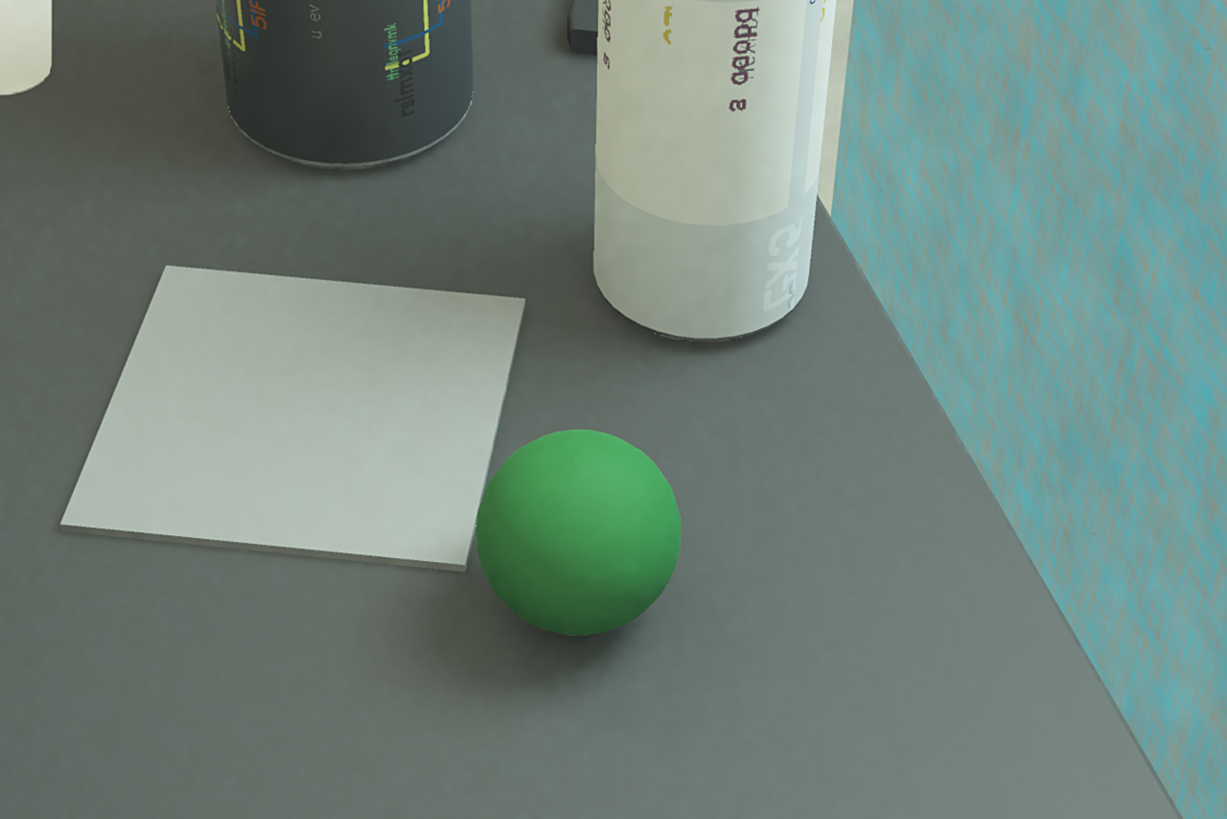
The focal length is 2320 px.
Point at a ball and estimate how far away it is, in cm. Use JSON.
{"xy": [578, 532], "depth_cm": 46.2}
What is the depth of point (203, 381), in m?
0.54
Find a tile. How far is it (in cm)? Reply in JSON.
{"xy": [303, 419], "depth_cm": 53.5}
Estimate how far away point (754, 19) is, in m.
0.49
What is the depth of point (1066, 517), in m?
1.37
